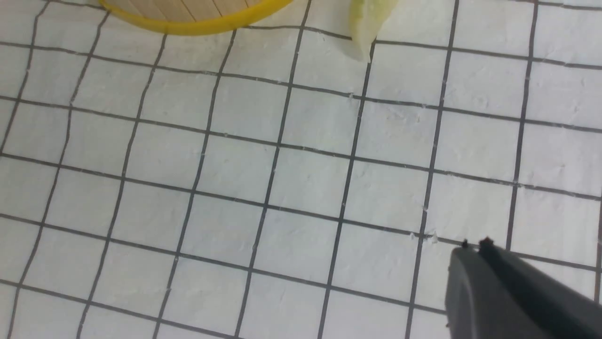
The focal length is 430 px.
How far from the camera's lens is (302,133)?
0.28 metres

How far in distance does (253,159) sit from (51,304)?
0.16m

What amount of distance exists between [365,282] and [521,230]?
0.309 feet

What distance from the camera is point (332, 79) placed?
0.916ft

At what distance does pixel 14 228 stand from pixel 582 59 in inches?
15.03

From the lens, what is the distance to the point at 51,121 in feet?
0.99

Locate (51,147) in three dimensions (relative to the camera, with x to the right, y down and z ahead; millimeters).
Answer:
(-174, -20, 299)

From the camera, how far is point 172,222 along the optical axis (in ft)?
0.91

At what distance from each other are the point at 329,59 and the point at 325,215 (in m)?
0.10

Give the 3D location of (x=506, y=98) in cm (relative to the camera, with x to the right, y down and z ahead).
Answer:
(12.5, -4.7, 26.1)

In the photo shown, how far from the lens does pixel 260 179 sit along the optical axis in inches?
10.76

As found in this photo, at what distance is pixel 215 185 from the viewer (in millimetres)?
277

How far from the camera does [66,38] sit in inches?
12.40

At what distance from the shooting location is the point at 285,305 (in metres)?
0.26

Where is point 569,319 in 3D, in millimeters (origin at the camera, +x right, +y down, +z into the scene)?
(56, 30, 89)

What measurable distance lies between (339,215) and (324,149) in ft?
0.14

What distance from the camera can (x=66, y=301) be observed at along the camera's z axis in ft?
0.91

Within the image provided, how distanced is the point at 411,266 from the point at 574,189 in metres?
0.10
